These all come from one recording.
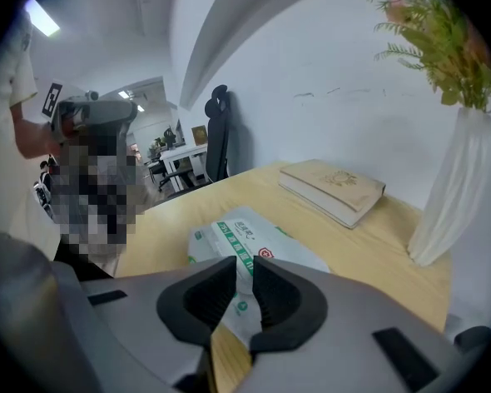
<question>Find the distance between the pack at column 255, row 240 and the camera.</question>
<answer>137 millimetres</answer>
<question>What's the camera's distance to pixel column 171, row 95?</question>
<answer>1642 millimetres</answer>
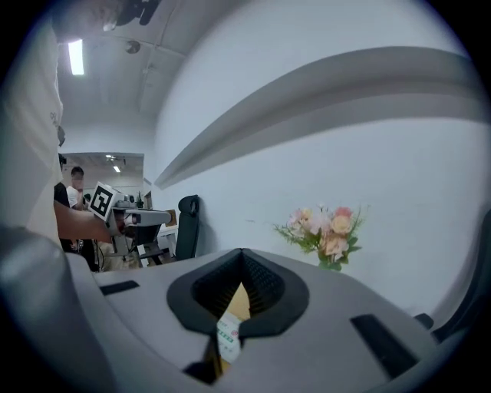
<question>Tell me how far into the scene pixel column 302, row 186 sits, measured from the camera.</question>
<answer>421 millimetres</answer>
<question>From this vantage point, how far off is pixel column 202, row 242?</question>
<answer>1010 millimetres</answer>
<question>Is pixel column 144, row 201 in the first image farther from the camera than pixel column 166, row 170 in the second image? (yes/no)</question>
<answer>yes</answer>
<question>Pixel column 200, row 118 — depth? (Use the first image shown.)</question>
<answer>1431 millimetres</answer>
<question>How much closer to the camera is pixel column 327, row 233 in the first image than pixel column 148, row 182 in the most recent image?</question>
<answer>1929 millimetres</answer>
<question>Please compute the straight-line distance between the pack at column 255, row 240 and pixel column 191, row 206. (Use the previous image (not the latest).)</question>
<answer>247 millimetres</answer>
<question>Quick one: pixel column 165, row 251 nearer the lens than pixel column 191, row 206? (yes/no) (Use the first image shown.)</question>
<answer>yes</answer>
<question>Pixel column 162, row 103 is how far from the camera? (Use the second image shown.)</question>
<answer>1512 millimetres</answer>
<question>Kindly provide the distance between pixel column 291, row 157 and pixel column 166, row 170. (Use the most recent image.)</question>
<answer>1389 millimetres</answer>
